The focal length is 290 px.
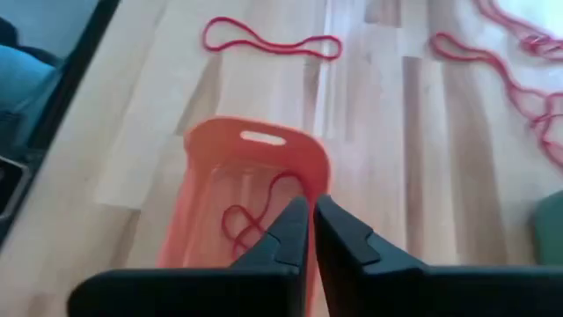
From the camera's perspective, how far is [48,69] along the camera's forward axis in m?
0.27

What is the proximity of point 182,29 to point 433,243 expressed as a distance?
319mm

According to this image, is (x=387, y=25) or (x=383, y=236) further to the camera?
(x=387, y=25)

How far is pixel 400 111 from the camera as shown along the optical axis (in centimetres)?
28.3

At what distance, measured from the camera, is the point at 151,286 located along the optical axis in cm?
3.5

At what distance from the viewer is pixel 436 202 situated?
0.827 ft

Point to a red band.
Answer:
(256, 222)

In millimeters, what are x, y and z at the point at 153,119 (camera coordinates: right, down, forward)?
(-123, -37, 263)

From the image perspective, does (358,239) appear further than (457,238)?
No

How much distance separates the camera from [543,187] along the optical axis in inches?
10.39

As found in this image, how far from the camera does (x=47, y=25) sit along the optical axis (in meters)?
0.29

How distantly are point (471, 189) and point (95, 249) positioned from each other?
322 millimetres

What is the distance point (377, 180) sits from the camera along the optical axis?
256mm

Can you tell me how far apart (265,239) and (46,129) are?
27.9 cm

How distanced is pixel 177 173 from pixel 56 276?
0.370ft

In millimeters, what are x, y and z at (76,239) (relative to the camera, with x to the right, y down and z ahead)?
(-165, 63, 221)

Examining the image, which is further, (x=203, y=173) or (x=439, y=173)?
(x=439, y=173)

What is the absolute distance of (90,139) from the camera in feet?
0.82
